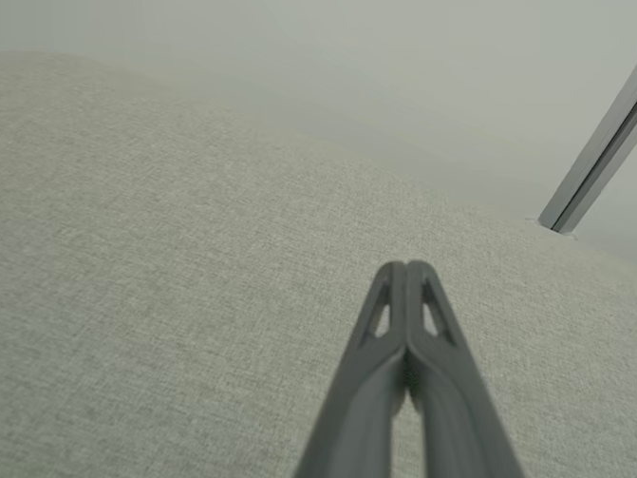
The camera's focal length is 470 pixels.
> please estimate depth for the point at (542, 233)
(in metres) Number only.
0.412
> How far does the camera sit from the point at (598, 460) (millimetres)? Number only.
211
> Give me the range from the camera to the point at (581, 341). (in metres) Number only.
0.281
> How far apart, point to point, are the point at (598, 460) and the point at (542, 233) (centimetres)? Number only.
24.5
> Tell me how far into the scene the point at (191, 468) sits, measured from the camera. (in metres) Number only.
0.183
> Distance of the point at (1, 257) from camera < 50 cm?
yes
